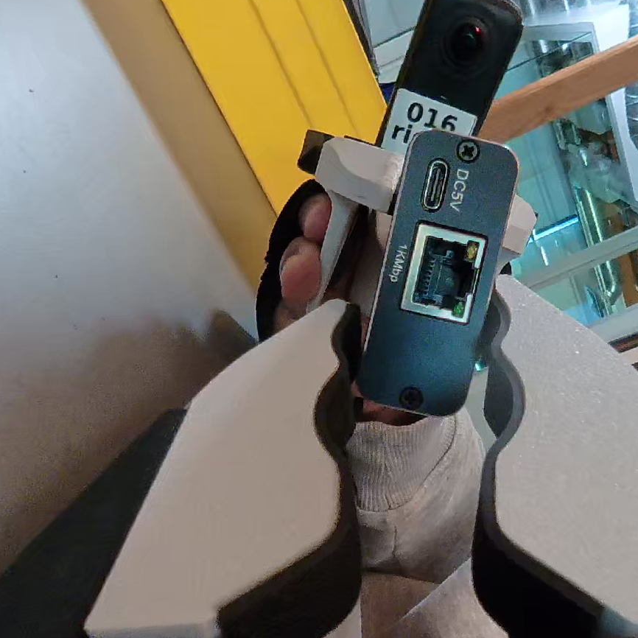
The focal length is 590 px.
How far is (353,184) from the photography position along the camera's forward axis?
0.532 ft

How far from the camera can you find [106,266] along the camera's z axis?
0.197 m

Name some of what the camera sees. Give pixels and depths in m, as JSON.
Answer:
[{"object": "switch", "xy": [435, 272], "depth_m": 0.117}]

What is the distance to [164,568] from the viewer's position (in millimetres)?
72

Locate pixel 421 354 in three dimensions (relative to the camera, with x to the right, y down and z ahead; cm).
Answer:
(2.2, 0.8, 11.9)

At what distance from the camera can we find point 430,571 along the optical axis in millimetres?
362

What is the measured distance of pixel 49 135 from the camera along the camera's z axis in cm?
20.1

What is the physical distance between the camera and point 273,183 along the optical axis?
432 millimetres

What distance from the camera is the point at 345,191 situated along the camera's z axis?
166mm

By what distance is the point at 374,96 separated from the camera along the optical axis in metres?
0.395
